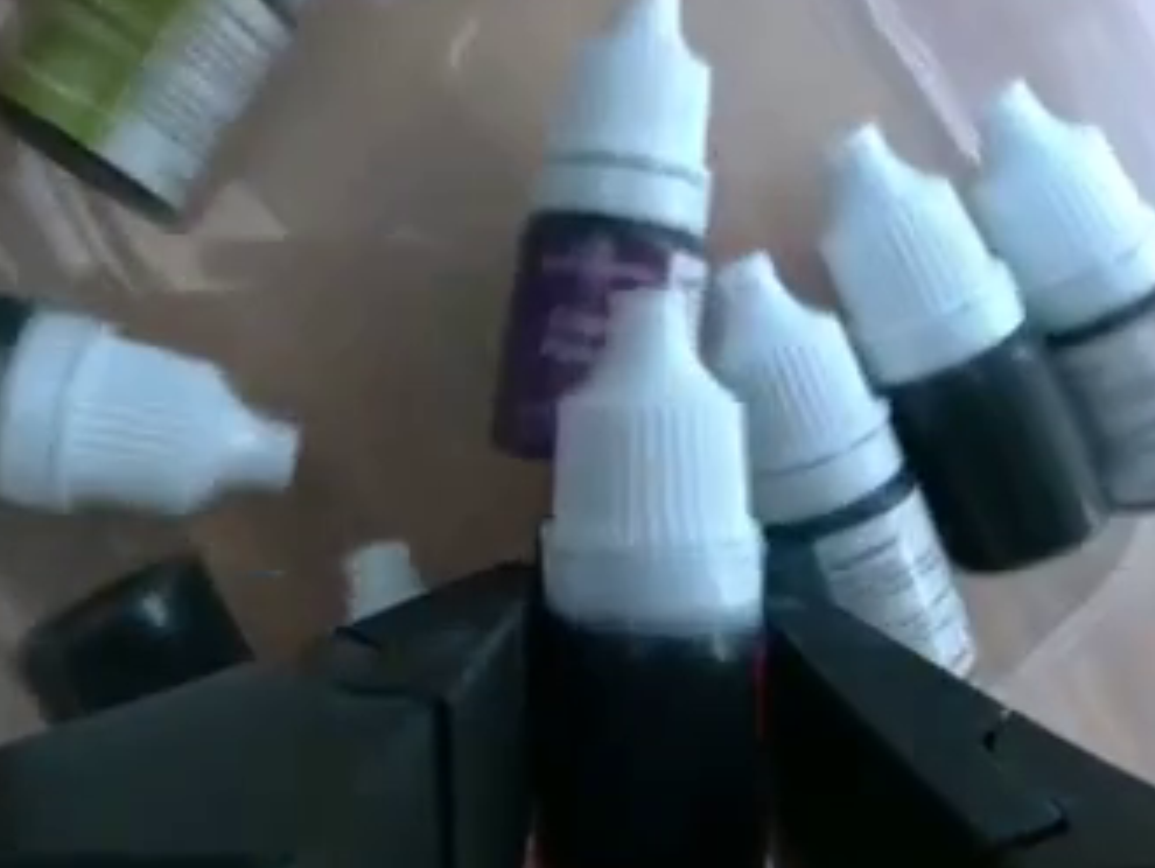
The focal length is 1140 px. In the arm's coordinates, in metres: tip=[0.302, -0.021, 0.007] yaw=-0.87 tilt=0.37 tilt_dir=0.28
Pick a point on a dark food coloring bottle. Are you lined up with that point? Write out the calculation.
Dark food coloring bottle: pixel (645, 705)
Where the gripper would land: (651, 612)
Offset right in the image ≈ -0.005 m
Offset up in the image ≈ -0.003 m
Image right, in the arm's axes = (cos(yaw), sin(yaw)) = (cos(-0.87), sin(-0.87)) = (0.645, -0.764)
Image up, in the arm's axes = (-sin(yaw), cos(yaw)) = (0.764, 0.645)
Move = offset right · image right + offset up · image up = -0.005 · (0.645, -0.764) + (-0.003) · (0.764, 0.645) = (-0.006, 0.002) m
Goal = tip + move = (0.302, -0.021) + (-0.006, 0.002) = (0.296, -0.019) m
Length of the move = √((-0.006)² + 0.002²) = 0.006 m
Lined up (within 0.02 m)? 0.006 < 0.02, so yes
